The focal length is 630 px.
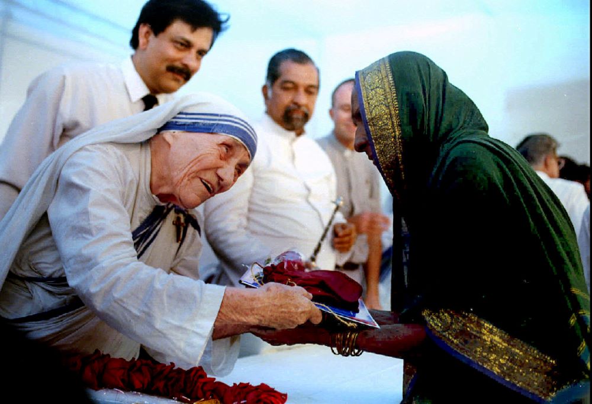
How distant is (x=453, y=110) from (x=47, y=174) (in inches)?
58.0

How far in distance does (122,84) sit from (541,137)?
399 cm

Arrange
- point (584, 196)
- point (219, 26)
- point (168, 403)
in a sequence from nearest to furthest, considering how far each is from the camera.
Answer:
point (168, 403)
point (219, 26)
point (584, 196)

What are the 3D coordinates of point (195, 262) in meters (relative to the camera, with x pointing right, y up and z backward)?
(-0.46, -0.28, -2.89)

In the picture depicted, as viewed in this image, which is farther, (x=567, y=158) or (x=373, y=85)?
(x=567, y=158)

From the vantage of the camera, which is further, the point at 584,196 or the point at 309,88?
the point at 584,196

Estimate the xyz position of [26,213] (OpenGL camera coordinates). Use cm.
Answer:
(-96, -4, -227)

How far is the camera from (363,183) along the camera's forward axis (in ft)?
16.9

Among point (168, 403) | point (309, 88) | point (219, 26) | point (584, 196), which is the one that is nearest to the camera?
point (168, 403)

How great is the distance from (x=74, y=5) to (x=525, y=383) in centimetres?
366

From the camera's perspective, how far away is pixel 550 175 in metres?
5.51

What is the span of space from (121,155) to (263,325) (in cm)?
86

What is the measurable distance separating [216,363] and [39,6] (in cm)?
269

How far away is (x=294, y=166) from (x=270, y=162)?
0.22 m

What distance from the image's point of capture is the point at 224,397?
2107 millimetres

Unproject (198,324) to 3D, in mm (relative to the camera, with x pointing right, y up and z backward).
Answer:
(-306, -386, -1996)

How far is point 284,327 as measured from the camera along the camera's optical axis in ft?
6.98

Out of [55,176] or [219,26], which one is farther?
[219,26]

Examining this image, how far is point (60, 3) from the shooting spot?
4.15 meters

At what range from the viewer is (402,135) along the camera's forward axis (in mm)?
2227

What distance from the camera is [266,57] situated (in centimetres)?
579

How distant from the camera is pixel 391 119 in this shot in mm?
2242

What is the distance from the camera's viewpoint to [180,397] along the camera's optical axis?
2.10m
